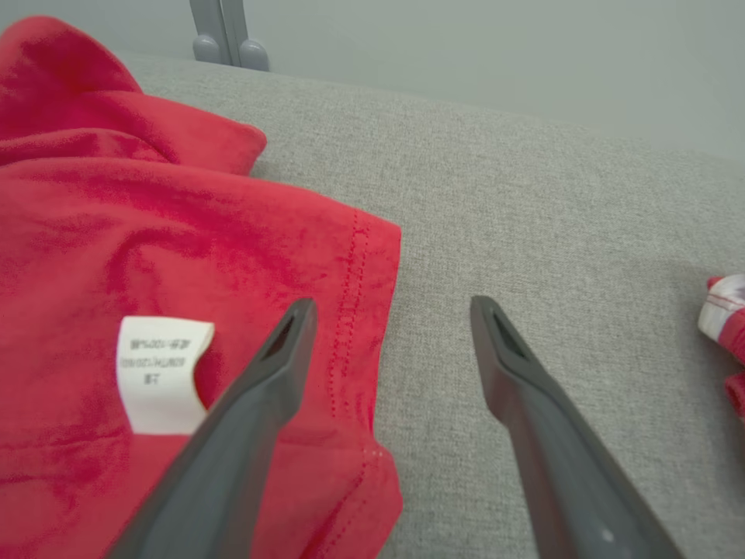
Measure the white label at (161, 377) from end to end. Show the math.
True span ≈ 3.0 cm
Opposite edges: (156, 434), (167, 317)
Apparent span = √((167 − 156)² + (434 − 317)²) = 118 px
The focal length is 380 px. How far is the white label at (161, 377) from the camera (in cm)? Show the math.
Distance from the camera = focal length × true span / apparent span = 380 × 3.0 / 118 = 9.7 cm
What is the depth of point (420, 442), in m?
0.129
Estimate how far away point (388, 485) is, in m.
0.107
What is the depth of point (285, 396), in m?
0.082
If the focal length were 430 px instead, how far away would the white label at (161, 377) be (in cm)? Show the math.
Distance from the camera = focal length × true span / apparent span = 430 × 3.0 / 118 = 10.9 cm
